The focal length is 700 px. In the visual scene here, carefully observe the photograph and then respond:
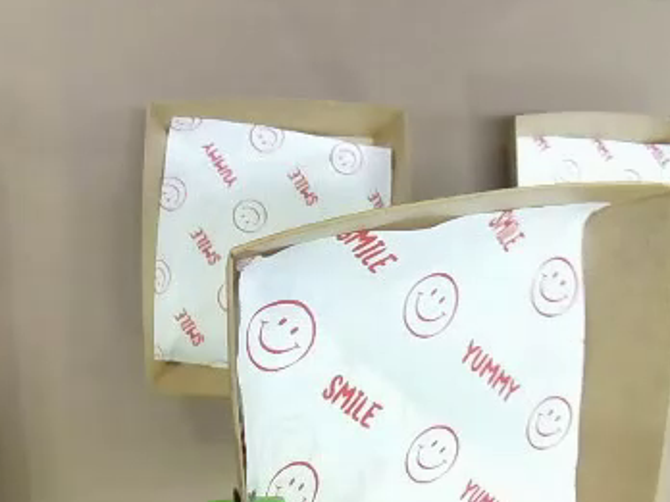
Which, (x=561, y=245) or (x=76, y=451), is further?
(x=76, y=451)

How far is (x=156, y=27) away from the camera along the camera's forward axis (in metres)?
0.359

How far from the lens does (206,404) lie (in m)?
0.362

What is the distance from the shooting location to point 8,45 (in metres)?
0.344

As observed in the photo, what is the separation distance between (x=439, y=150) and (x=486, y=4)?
96mm

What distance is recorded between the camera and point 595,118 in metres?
0.390

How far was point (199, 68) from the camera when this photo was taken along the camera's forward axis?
1.191 feet

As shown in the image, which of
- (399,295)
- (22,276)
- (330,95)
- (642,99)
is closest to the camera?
(399,295)

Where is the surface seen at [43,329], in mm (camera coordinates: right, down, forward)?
(-155, 40, 346)

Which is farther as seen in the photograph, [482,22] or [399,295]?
[482,22]

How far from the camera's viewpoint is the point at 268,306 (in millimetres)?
158

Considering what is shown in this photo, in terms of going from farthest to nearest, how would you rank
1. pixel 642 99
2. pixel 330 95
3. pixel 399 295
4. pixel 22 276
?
1. pixel 642 99
2. pixel 330 95
3. pixel 22 276
4. pixel 399 295

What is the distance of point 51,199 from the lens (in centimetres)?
34.8

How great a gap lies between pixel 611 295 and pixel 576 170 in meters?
0.223

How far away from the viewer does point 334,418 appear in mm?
168

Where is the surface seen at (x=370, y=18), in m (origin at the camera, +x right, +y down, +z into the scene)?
(0.022, -0.131, 0.380)

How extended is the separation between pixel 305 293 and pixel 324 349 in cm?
1.5

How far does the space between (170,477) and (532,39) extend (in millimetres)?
329

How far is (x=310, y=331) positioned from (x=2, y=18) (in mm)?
295

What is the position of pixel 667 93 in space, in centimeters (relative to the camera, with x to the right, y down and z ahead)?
(21.8, -10.6, 41.5)

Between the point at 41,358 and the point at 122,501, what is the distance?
9.1cm

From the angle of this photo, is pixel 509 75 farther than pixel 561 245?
Yes

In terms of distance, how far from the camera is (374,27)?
1.248 ft
